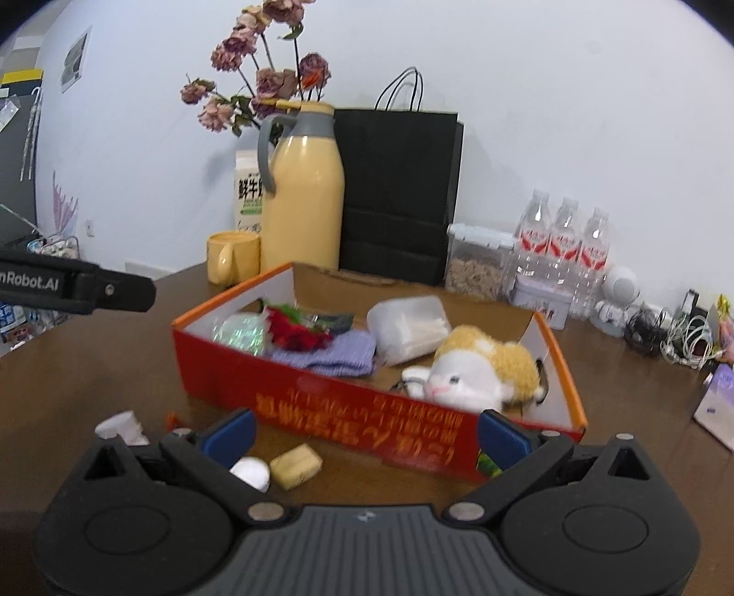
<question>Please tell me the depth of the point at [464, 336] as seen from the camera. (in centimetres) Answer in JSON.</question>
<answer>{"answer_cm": 29.7}</answer>
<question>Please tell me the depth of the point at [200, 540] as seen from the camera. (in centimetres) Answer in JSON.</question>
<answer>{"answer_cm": 4.4}</answer>
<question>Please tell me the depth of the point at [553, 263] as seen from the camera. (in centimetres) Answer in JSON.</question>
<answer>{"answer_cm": 56.4}</answer>
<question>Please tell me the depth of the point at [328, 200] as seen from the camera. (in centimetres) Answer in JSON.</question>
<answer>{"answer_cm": 51.3}</answer>
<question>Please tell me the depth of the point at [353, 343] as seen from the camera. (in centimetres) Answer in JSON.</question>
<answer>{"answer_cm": 32.7}</answer>
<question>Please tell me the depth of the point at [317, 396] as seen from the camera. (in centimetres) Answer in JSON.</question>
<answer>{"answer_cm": 23.1}</answer>
